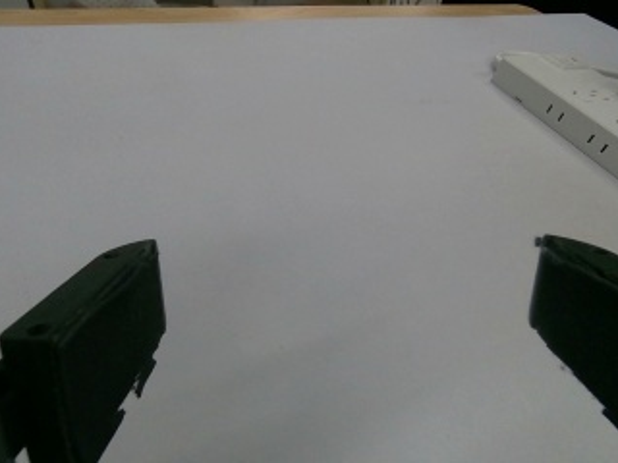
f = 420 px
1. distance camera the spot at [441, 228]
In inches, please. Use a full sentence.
From the lens, the spot at [441, 228] is about 9.4 in away.
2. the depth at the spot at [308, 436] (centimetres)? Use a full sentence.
The spot at [308, 436] sits 15.0 cm from the camera.
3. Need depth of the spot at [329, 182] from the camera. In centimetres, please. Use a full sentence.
The camera sees the spot at [329, 182] at a depth of 25.4 cm.
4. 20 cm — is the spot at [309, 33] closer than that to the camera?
No
